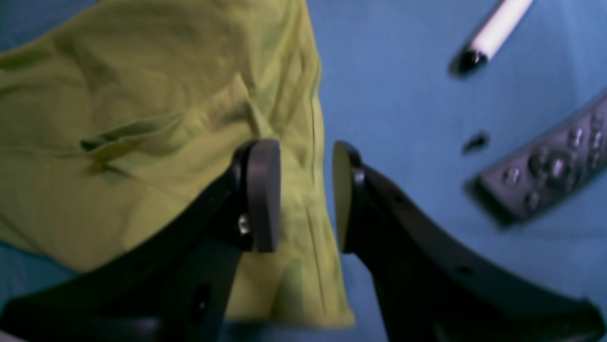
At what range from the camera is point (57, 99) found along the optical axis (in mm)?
262

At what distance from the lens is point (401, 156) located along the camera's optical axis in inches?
7.56

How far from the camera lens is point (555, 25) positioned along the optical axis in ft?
0.61

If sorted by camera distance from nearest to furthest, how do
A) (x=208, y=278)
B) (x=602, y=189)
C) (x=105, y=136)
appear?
(x=208, y=278), (x=602, y=189), (x=105, y=136)

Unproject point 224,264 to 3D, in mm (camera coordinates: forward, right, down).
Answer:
(82, -25, 29)

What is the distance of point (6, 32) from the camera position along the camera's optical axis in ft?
0.99

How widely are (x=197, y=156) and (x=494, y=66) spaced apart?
238mm

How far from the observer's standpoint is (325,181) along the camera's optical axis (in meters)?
0.20

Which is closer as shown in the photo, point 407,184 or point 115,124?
point 407,184

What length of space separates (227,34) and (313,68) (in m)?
0.07

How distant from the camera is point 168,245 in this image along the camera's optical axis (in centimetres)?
6.2

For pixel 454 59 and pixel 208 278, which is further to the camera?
pixel 454 59

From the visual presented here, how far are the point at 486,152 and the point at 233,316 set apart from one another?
21.7 centimetres

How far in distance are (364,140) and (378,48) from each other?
7.7cm

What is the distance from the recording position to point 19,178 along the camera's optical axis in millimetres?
249

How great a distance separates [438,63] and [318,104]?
0.317 feet

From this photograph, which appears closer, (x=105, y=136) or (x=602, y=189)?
(x=602, y=189)

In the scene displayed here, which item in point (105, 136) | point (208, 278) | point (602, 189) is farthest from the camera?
point (105, 136)

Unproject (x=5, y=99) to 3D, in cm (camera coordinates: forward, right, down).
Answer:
(27.5, -32.3, -7.8)

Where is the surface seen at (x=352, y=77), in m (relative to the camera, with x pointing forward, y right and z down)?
(0.209, 0.039, -0.076)

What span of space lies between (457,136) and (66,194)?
0.34 m

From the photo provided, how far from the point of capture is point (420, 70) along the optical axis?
20.0cm

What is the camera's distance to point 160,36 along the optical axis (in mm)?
222
